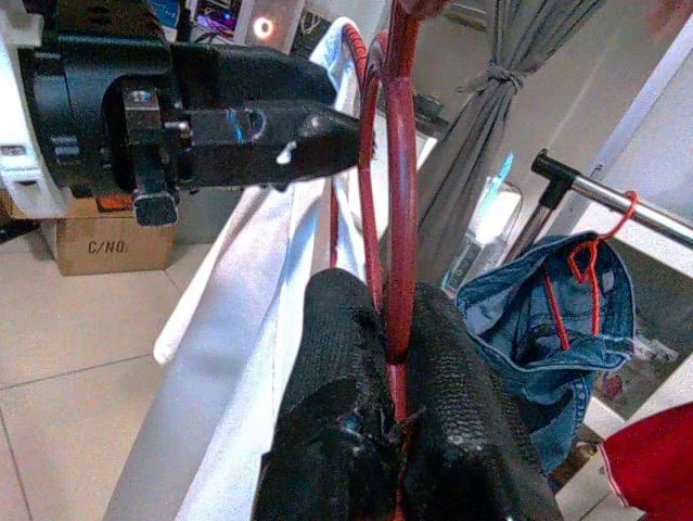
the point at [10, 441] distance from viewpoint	88.3cm
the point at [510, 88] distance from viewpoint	113.7cm
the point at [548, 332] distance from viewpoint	52.4cm
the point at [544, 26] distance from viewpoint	106.5cm
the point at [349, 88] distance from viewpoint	19.5cm
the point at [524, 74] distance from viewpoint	111.6cm
